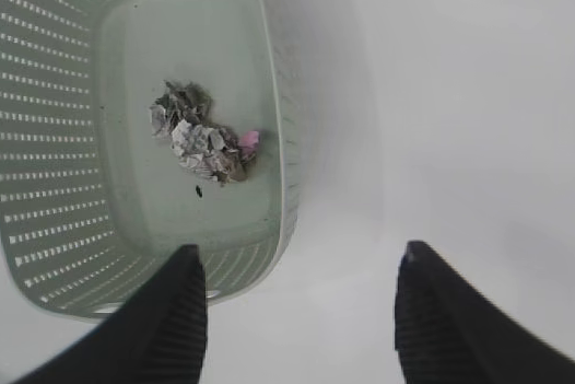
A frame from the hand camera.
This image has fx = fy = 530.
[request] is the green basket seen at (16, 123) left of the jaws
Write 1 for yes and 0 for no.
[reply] 1
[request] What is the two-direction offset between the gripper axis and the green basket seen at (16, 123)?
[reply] 154 millimetres to the left; 41 millimetres down
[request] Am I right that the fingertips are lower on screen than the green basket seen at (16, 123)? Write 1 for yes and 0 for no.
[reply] 1
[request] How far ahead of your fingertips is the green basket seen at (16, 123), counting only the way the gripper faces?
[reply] 186 millimetres
